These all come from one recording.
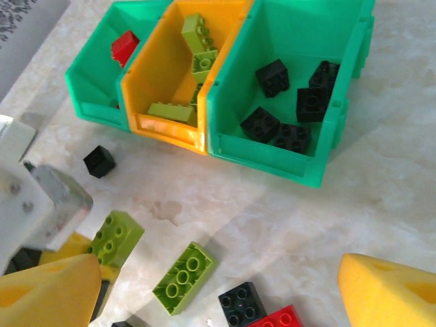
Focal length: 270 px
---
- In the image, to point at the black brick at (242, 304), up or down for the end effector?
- down
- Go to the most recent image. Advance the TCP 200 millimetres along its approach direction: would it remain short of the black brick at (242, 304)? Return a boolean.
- false
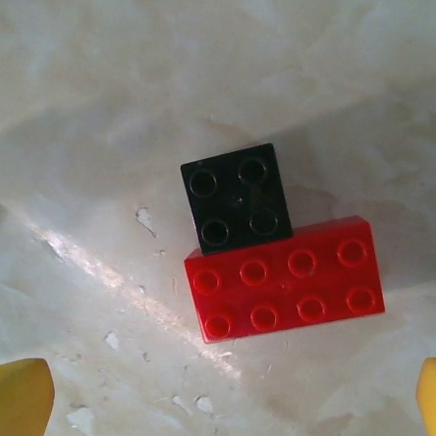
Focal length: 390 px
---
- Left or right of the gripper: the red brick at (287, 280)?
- right
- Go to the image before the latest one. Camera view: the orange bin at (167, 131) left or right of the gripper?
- left
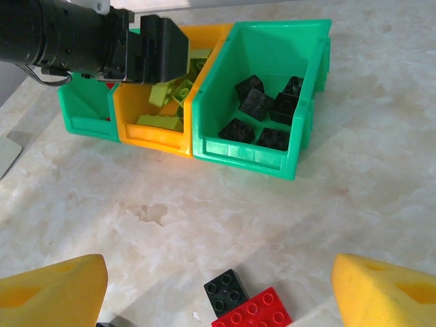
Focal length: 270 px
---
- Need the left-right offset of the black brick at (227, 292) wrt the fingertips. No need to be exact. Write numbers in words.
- right: nine millimetres
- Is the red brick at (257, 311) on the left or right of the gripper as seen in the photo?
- right
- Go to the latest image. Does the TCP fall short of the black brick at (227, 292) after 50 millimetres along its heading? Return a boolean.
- true
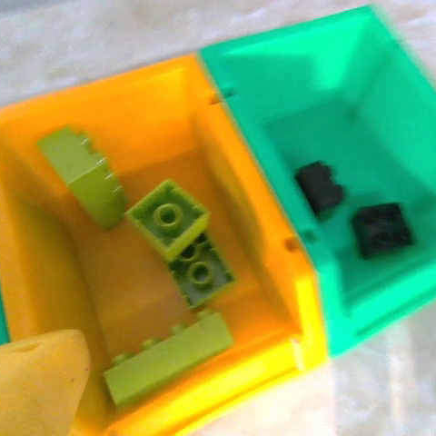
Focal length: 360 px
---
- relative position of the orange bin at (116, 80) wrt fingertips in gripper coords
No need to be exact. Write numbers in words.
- left: eighty millimetres, up: fifty-six millimetres, forward: one hundred thirty-two millimetres
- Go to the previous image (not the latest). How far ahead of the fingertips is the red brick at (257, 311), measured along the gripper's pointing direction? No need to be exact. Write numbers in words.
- eighty-two millimetres
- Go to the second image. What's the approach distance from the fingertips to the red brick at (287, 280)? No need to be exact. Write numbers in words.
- forty millimetres
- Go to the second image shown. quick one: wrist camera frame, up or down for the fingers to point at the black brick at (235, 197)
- up
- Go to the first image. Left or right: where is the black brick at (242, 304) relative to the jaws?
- right
